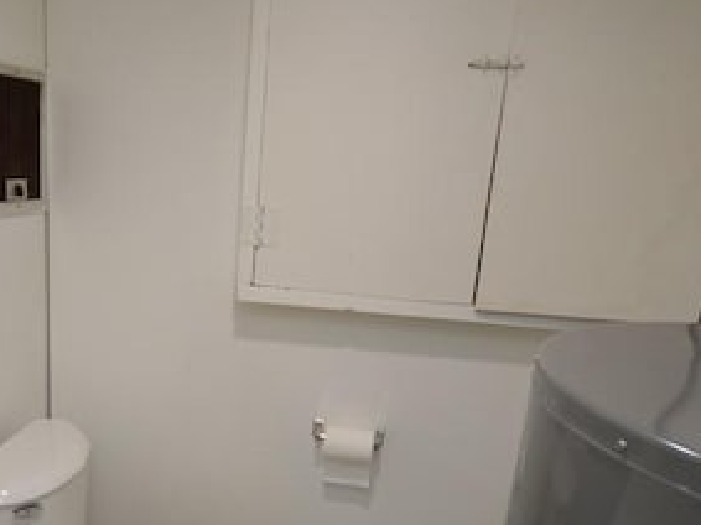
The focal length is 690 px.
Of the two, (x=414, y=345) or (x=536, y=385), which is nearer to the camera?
(x=536, y=385)

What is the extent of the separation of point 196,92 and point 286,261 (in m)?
0.49

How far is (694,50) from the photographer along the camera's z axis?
1605 mm

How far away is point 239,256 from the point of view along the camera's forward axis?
5.73 feet

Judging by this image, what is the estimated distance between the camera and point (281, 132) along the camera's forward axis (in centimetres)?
169

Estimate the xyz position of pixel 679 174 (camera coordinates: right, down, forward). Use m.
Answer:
(0.64, -0.16, 1.63)

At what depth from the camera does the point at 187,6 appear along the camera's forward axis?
1.75m

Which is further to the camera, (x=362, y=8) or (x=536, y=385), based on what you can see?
(x=362, y=8)

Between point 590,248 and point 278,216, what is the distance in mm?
687

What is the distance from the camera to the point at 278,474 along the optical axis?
6.16 feet

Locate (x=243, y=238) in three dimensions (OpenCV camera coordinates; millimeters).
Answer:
(-274, -57, 1728)

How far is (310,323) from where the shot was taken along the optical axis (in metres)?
1.82

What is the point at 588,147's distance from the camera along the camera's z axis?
1645mm

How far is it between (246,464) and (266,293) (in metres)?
0.52

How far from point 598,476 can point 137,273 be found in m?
1.46

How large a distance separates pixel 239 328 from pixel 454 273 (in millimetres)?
562

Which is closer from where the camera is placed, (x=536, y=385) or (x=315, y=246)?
(x=536, y=385)

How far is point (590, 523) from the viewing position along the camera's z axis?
0.62 meters

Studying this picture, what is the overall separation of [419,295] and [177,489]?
894mm

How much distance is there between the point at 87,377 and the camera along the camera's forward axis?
1.89 meters

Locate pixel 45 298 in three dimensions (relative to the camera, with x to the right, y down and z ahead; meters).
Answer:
(-0.88, 0.10, 1.86)
